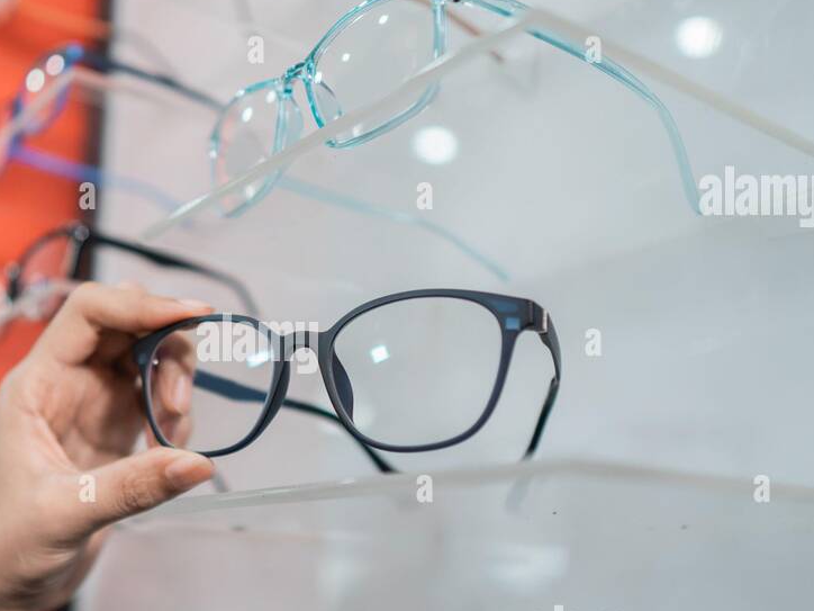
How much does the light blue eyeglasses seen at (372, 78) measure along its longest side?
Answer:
It's about 14.4 centimetres long.
